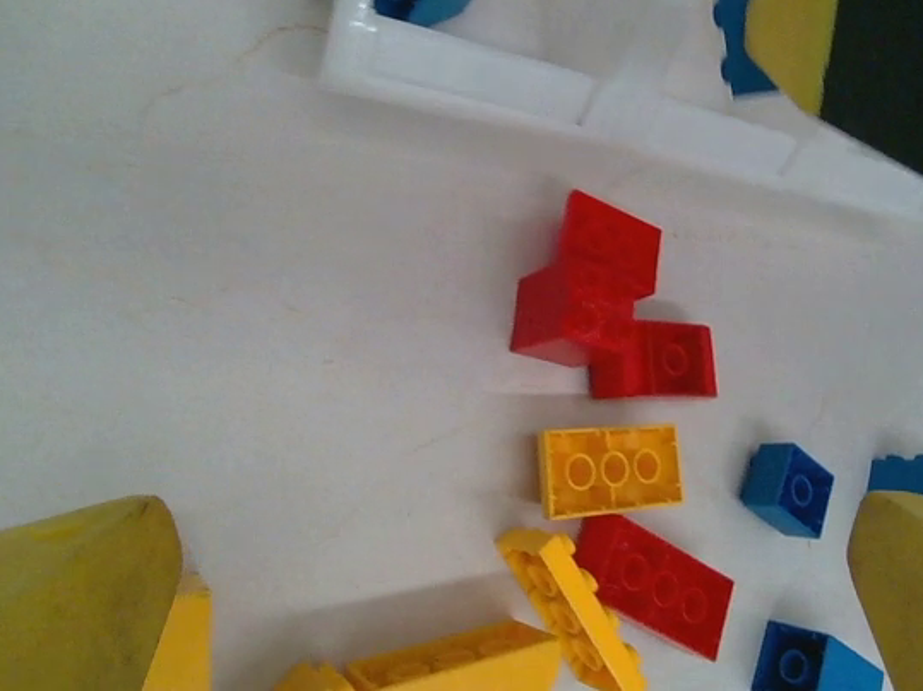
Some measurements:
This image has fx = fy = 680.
(1) the move, not forward, that aims the claw at the held lego at pixel <735, 11>? (in inches) Leave out the unit. Positive means left and up.
Solution: [-2.5, +2.3]
(2) In the direction the gripper is pointing, how far off is the held lego at pixel <735, 11>? (in inches) Leave out the unit.
Solution: 5.2
(3) Should you shift left or right to be lined up with the yellow lego at pixel <612, 469>?
Solution: right
(4) What advance is still needed to bring the fingertips level with the yellow lego at pixel <612, 469>? (in inches) Leave out the unit.
Solution: 5.2
